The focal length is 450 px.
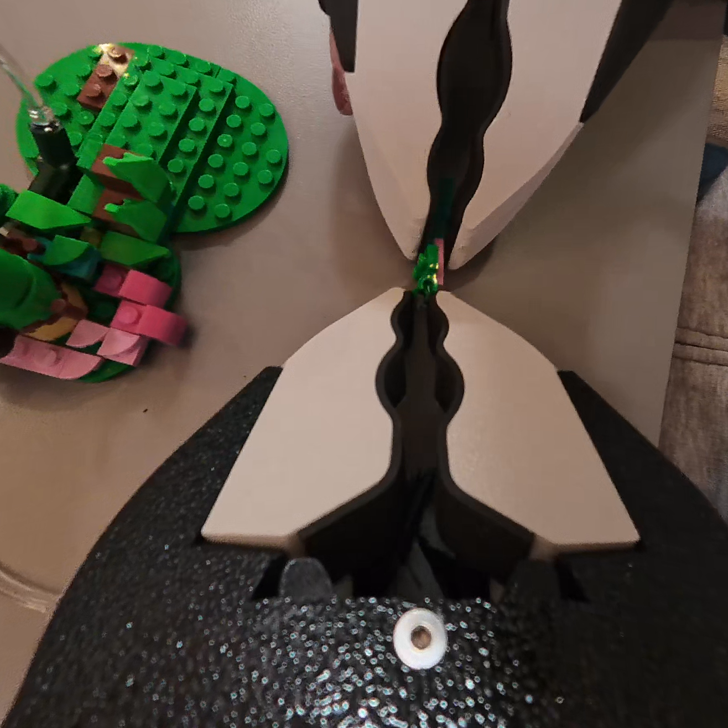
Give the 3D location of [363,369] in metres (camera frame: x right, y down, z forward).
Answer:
(0.001, 0.001, 0.097)

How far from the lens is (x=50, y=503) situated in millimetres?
128

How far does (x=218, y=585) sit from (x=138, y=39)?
0.585 ft

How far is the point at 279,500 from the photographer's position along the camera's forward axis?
0.238ft

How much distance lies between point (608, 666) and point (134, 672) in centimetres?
5.0

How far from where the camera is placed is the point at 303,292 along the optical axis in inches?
5.62

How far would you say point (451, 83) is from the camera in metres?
0.161

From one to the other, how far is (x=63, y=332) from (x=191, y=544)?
0.285 feet

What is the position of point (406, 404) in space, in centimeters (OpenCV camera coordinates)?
(1.4, 1.2, 13.8)

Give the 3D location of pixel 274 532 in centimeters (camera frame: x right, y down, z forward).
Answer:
(-1.2, 2.4, 6.8)

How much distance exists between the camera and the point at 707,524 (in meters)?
0.062

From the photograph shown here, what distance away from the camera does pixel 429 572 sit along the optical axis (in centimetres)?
12.9

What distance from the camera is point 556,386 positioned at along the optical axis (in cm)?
8.8

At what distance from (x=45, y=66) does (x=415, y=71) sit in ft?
0.417

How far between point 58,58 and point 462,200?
0.142 meters

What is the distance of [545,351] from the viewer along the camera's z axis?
14.4 centimetres

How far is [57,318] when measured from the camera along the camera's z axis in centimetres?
11.9

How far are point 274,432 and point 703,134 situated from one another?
0.209 m
